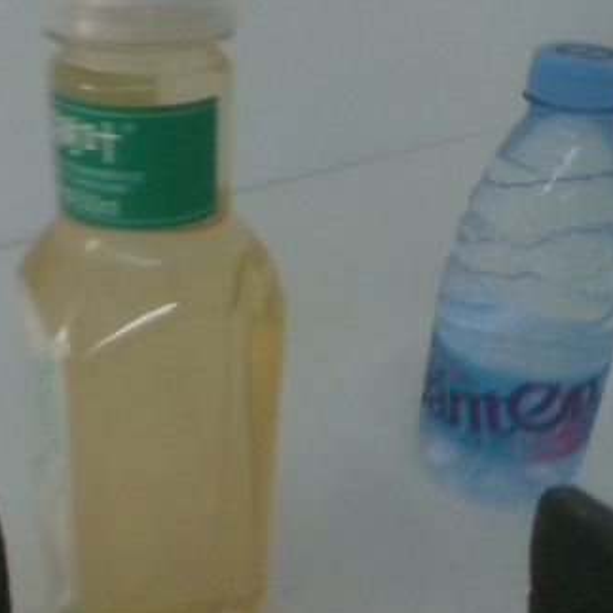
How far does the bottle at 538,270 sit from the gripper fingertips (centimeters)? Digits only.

19.7

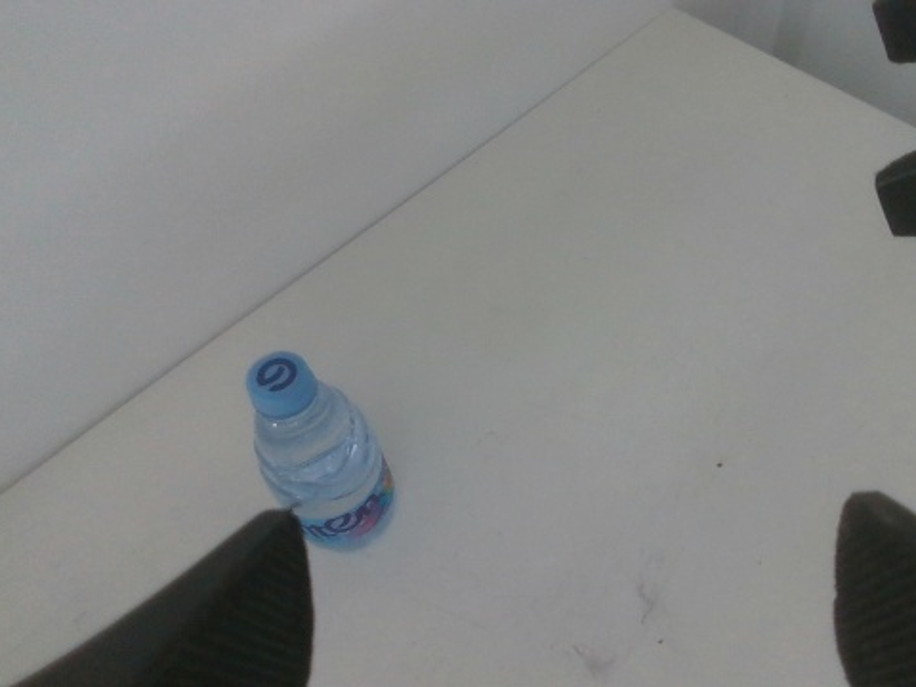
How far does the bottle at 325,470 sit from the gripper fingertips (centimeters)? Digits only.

38.0

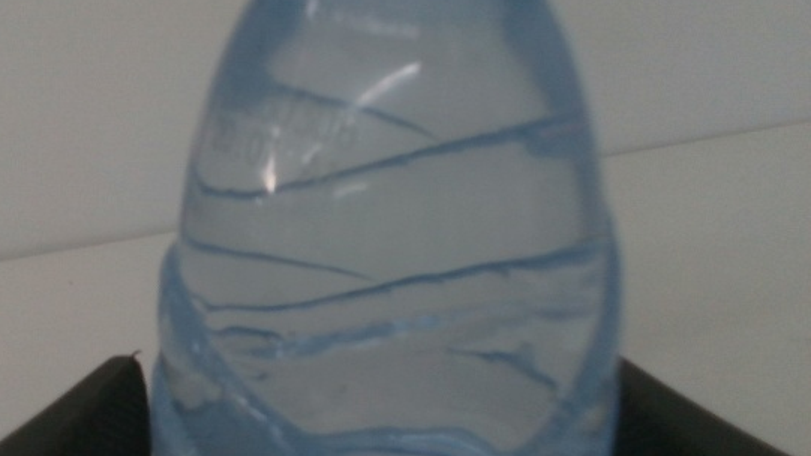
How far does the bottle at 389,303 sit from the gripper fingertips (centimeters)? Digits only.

13.8

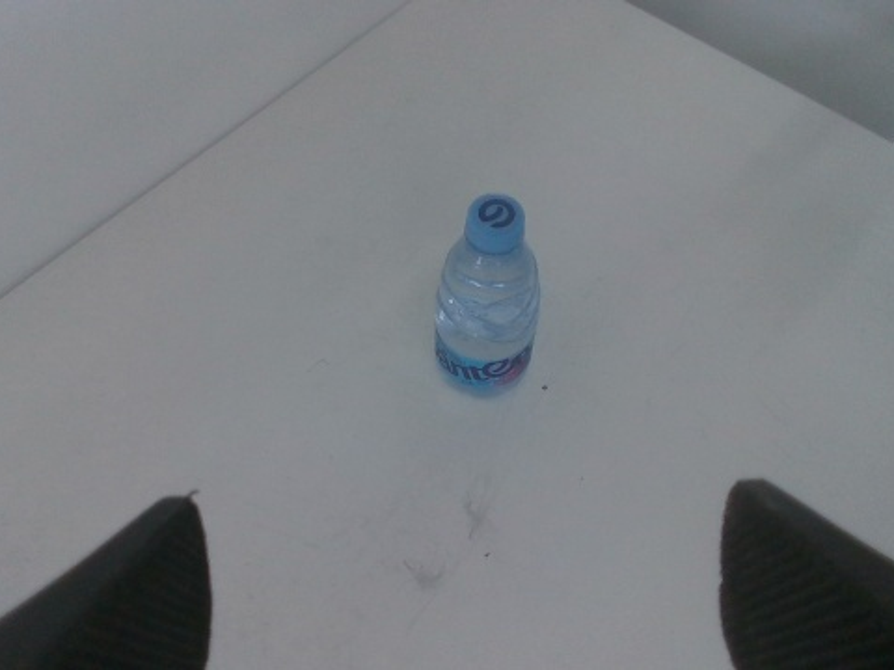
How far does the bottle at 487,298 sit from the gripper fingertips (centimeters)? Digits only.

36.3

